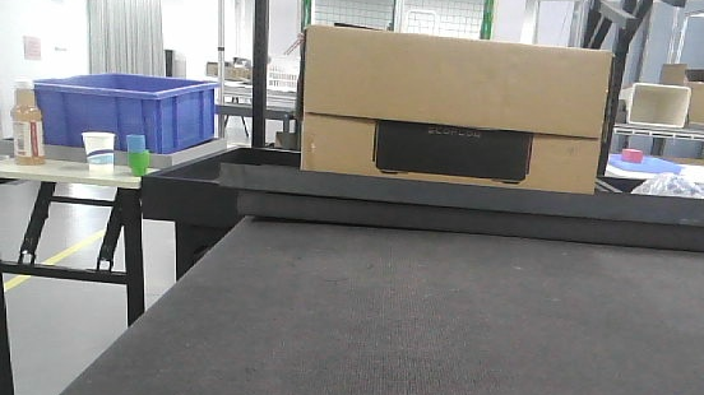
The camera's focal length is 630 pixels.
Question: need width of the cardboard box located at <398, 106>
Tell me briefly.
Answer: Just about 20.9 cm.

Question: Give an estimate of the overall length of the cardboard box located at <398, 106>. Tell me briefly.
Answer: Maybe 45.6 cm.

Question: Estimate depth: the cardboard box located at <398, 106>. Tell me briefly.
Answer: 93.6 cm.

